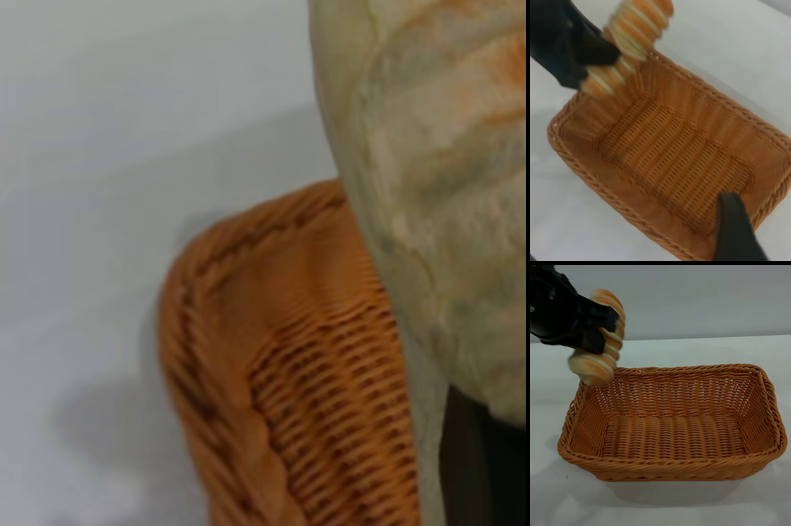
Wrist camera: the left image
In the actual world, the point at (x=76, y=205) is how far from the point at (x=497, y=457)? 24.2 centimeters
How much distance separates the camera from the point at (x=173, y=362)? 19.2 centimeters
What's the depth to the point at (x=174, y=294)? 19.7 centimeters
Estimate, in the real 3D scene, the distance from the point at (x=174, y=294) to the point at (x=128, y=315). 10.5 centimeters
How far apart, point to point, are the point at (x=125, y=265) and the point at (x=333, y=457)? 12.0 centimeters
What's the camera depth reading for the point at (x=125, y=265)? 30.1 centimeters
At what distance from the camera does the point at (x=333, y=457) appear? 28.3 centimeters
